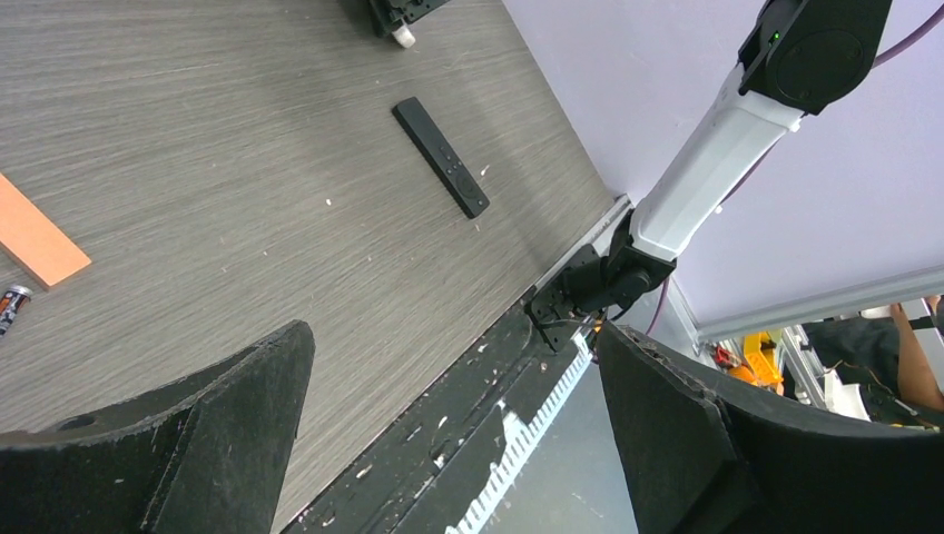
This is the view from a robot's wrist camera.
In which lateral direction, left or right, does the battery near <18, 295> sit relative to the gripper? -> left
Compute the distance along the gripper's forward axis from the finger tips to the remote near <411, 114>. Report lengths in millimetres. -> roughly 389 millimetres
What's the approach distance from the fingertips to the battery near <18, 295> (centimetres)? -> roughly 7.7 centimetres
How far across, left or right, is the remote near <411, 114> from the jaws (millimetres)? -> left by 62 millimetres
